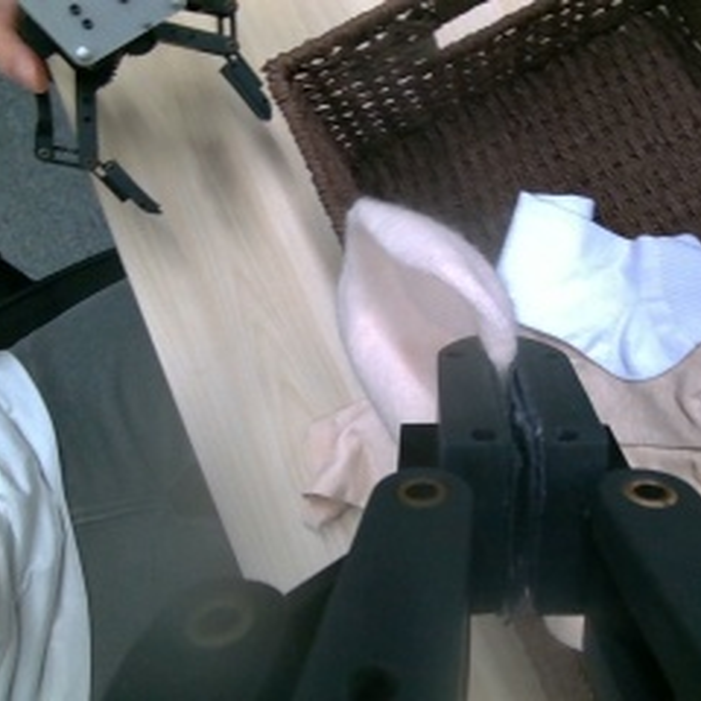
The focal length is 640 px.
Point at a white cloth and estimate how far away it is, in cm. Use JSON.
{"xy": [635, 299], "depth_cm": 37.5}
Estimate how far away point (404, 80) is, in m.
0.371
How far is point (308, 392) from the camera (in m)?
0.408
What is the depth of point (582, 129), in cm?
41.5
